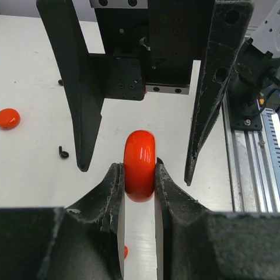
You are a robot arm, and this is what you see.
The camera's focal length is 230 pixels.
**Please give distance of the spot at column 81, row 93 from the case seen at column 140, row 166. Tell me briefly.**
Roughly 7.1 centimeters in a straight line.

**So is the spot at column 187, row 183 further from the camera than 7 centimeters, would you say? Answer yes or no.**
yes

**Which of the case seen at column 140, row 166 and the spot at column 81, row 93 is at the front, depth-wise? Tell me briefly.**
That's the case seen at column 140, row 166.

**If I'm looking through this camera, how far away is the spot at column 243, row 170? Tell me briefly.**
Somewhere near 45.9 centimeters.

**What's the camera's distance to the spot at column 257, row 106? Tell me briefly.**
Approximately 53.4 centimeters.

**how far away is the spot at column 53, row 264 from the camera in this shot
Tell me briefly.**
Around 3.7 centimeters.

**From where this photo was taken, how far away is the spot at column 27, row 263? Tell me briefly.**
The camera is 3.0 centimeters from the spot at column 27, row 263.

**what depth is the spot at column 184, row 161 at
Tell me briefly.**
Looks like 46.5 centimeters.

